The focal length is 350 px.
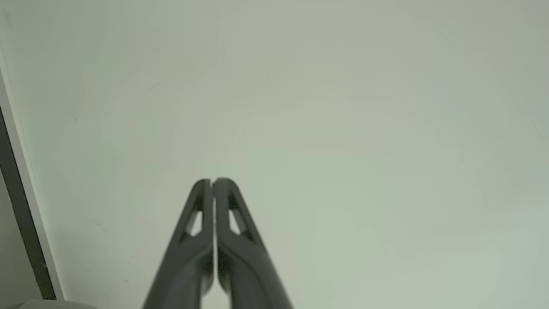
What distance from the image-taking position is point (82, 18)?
59.9 cm

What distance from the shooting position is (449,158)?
848 millimetres

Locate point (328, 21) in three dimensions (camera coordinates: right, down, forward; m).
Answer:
(0.097, -0.245, 0.676)

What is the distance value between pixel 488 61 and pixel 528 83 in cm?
10.5

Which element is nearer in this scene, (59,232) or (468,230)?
(59,232)

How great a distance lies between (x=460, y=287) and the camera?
103.6 centimetres

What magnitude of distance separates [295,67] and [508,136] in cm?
49.5

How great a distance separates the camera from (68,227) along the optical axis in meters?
0.80

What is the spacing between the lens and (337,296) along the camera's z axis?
1009 millimetres

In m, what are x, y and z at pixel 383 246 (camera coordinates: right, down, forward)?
(0.272, 0.235, 0.943)

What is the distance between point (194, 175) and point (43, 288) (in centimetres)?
58.6

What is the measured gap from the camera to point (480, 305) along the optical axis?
1.08 m

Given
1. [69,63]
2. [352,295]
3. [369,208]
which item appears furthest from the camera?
[352,295]

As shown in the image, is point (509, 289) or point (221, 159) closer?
point (221, 159)

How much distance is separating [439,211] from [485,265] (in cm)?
24.2

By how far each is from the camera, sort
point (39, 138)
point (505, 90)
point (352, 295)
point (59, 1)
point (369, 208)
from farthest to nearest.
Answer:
point (352, 295) > point (369, 208) > point (505, 90) > point (39, 138) > point (59, 1)

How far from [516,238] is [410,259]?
0.26 m

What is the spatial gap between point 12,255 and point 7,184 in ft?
0.60

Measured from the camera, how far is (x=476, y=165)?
2.836ft

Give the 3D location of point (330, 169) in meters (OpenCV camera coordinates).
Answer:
(0.122, 0.034, 0.824)

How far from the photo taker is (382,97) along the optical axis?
0.76 m

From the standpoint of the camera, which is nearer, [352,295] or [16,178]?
[16,178]

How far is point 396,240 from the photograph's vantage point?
0.94 metres
